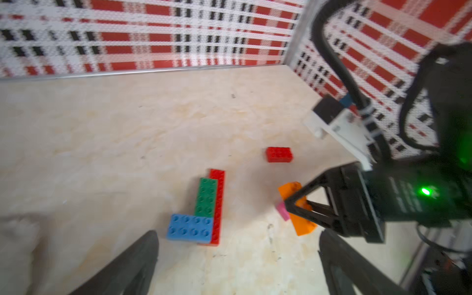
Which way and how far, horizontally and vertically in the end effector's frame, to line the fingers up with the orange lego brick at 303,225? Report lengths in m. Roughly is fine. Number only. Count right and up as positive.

[0.08, -0.10]

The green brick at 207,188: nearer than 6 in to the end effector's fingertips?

No

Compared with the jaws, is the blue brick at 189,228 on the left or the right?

left

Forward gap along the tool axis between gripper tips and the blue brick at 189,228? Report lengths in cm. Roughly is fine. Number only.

11

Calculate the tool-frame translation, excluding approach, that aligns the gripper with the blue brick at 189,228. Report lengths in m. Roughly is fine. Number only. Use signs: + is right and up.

[-0.07, -0.13]

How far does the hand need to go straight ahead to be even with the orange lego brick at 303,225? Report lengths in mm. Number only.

86

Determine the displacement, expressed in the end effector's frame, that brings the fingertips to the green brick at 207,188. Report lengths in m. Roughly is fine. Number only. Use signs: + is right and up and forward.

[-0.05, -0.11, 0.16]

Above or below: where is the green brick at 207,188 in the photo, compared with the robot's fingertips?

Above

